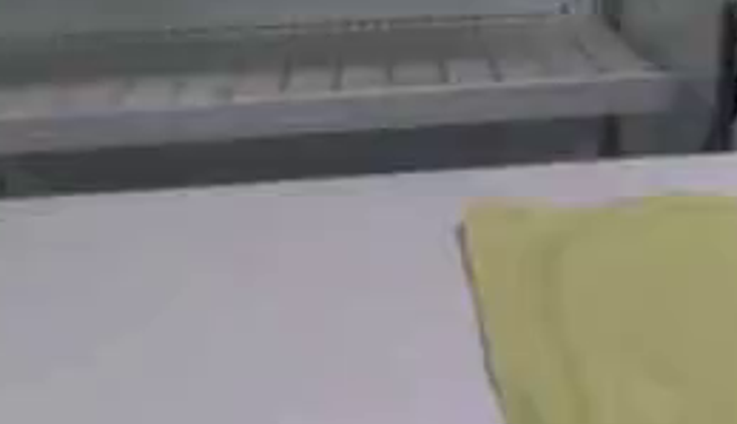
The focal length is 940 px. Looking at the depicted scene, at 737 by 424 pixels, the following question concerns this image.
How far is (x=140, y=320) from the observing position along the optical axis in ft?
1.338

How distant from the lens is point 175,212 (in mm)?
529

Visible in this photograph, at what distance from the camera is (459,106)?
3.260 ft

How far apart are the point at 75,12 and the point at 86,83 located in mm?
258

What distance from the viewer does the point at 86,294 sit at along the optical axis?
437 millimetres

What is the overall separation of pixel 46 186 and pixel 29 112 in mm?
375

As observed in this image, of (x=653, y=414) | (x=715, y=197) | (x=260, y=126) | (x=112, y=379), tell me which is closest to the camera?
(x=653, y=414)

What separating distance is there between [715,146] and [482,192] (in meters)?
0.496

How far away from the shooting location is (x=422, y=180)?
0.549 metres

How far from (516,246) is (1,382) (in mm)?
225

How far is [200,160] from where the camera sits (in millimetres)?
1363

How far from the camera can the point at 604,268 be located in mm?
413

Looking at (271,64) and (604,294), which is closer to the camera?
(604,294)

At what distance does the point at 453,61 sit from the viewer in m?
1.132

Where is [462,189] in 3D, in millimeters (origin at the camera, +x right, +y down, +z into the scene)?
(54, -12, 531)

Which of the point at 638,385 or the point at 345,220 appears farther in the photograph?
the point at 345,220

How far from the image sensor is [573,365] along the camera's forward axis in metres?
0.337

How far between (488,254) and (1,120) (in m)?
0.710

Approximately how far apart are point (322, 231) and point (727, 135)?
0.575 metres

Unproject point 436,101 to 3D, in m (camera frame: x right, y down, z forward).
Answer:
(0.074, -0.113, 0.991)

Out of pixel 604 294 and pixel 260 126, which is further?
pixel 260 126

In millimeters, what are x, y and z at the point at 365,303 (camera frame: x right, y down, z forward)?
(0, 39, 404)

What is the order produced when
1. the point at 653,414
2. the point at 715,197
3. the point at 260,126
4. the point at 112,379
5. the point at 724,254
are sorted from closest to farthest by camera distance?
the point at 653,414
the point at 112,379
the point at 724,254
the point at 715,197
the point at 260,126
